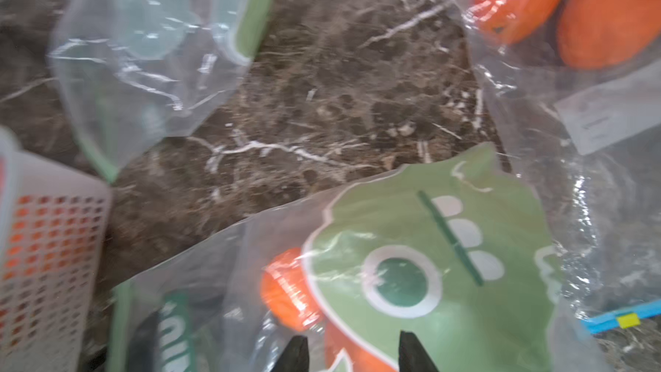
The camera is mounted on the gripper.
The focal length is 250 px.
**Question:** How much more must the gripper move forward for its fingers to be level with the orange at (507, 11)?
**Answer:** approx. 17.3 centimetres

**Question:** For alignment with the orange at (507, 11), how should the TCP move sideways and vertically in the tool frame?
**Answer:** right 11.8 centimetres and up 12.8 centimetres

